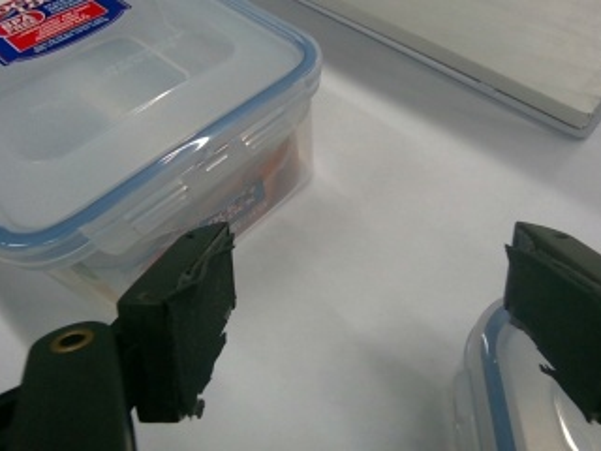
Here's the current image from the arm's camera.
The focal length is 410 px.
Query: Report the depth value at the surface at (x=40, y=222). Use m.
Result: about 0.114 meters
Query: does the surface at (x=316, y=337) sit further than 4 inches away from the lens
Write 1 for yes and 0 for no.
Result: 1
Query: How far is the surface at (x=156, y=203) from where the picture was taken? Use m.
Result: about 0.122 meters
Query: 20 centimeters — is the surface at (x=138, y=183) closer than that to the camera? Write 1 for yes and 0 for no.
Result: 1
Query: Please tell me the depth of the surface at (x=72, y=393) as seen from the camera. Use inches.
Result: about 2.2 inches
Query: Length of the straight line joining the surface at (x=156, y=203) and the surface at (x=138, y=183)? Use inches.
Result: about 0.3 inches
